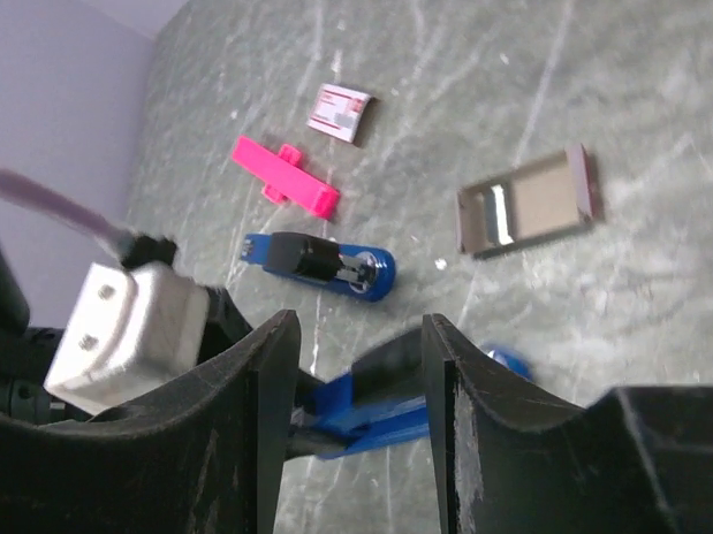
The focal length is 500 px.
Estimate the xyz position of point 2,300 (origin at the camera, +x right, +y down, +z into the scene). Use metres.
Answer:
(-0.148, 0.014, 0.215)

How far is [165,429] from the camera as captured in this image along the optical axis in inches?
2.70

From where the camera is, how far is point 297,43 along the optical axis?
0.492 m

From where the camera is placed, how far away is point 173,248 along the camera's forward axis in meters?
0.195

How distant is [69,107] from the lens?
2.559ft

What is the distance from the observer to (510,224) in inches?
10.66

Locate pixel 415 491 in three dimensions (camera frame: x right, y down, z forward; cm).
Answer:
(3.4, 13.0, 28.6)

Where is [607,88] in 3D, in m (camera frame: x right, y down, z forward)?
(0.128, -0.091, 0.247)

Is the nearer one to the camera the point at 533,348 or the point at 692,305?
the point at 692,305

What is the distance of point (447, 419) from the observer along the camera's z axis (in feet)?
0.327

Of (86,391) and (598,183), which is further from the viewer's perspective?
(598,183)

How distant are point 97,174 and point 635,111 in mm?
779

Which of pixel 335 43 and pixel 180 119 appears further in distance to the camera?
pixel 180 119

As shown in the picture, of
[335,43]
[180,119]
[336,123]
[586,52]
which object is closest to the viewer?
[586,52]

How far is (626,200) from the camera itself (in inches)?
9.02

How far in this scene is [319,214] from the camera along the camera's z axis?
1.275 feet

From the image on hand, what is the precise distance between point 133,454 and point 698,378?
0.216 metres

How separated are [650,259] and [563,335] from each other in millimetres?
53

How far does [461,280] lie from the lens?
29.1 cm

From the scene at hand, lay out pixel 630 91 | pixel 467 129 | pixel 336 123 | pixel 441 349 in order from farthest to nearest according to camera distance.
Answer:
pixel 336 123 → pixel 467 129 → pixel 630 91 → pixel 441 349

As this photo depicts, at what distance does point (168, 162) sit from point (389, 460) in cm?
54.1

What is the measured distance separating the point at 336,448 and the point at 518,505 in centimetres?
25.1

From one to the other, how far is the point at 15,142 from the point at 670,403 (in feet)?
2.872
